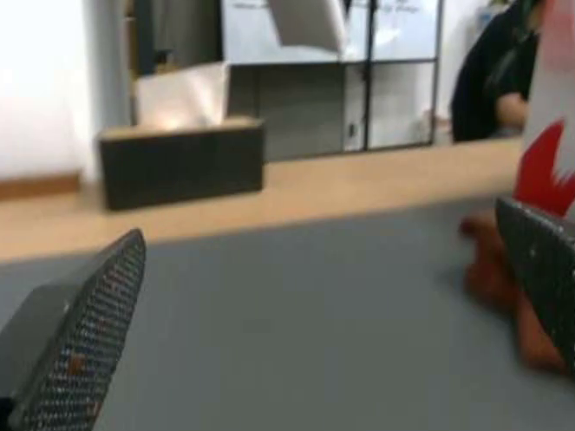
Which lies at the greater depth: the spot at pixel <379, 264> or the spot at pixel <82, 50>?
spot at pixel <82, 50>

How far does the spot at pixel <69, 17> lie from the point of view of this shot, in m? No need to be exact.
0.61

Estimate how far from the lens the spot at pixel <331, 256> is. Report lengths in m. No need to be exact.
0.42

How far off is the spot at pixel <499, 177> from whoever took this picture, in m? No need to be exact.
0.65

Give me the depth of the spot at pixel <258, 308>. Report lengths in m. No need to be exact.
0.34

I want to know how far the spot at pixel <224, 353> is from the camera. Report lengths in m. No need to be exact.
0.30

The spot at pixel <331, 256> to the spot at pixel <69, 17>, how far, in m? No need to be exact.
0.49

